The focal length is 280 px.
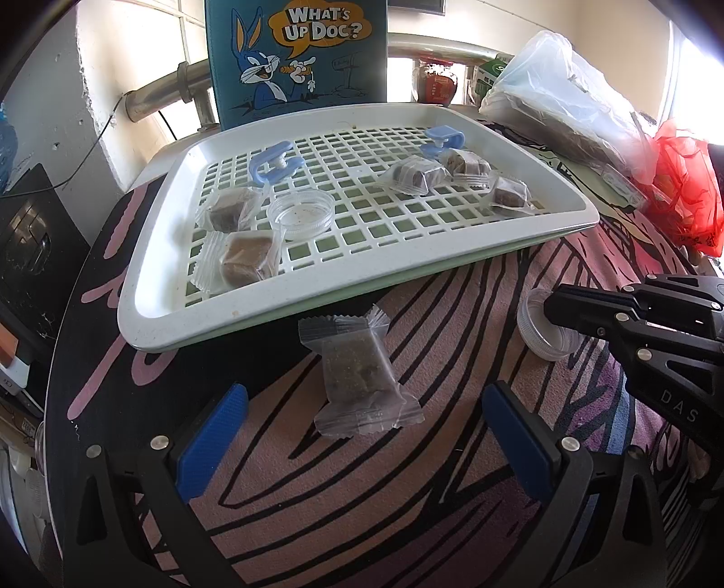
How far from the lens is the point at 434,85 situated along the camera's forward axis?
0.378 meters

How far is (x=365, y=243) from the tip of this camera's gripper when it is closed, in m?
0.070

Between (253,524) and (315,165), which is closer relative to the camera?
(253,524)

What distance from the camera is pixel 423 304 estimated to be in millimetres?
141

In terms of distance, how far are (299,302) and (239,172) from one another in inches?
7.40

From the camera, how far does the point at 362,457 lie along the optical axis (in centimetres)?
9.7

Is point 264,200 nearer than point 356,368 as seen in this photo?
No

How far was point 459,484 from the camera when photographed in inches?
3.50

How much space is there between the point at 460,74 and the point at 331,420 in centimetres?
65.8

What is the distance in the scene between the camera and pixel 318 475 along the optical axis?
0.304 ft

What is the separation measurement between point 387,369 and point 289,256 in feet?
0.270

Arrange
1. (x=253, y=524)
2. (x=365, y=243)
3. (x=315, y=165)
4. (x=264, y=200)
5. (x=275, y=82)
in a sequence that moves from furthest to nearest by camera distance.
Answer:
(x=275, y=82) > (x=315, y=165) > (x=264, y=200) > (x=365, y=243) > (x=253, y=524)

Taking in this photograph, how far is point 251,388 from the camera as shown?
114 millimetres

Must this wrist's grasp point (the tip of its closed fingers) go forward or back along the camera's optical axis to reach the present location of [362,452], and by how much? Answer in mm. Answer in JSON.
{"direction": "back", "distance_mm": 32}

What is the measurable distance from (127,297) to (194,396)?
0.060 m

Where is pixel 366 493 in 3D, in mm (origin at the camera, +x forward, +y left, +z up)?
(89, -1, -73)

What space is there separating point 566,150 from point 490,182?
25.5cm

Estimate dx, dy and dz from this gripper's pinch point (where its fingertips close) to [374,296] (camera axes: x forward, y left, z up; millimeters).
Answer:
(13, -6, 38)

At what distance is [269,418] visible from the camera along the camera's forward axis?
10.6 centimetres

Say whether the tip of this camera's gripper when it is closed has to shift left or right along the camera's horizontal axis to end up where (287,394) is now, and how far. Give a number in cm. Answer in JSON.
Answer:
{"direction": "left", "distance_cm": 3.3}

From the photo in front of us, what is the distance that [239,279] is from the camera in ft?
0.388

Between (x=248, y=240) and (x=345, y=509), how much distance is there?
127 mm

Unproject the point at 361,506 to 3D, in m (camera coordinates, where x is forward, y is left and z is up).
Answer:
(0.085, 0.001, -0.077)

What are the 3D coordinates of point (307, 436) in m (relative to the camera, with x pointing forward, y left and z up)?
(0.102, 0.023, -0.054)

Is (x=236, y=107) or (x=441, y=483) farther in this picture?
(x=236, y=107)

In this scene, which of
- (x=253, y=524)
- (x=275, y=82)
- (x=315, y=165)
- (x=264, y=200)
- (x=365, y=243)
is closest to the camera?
(x=253, y=524)

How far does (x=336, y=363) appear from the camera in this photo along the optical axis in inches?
4.04
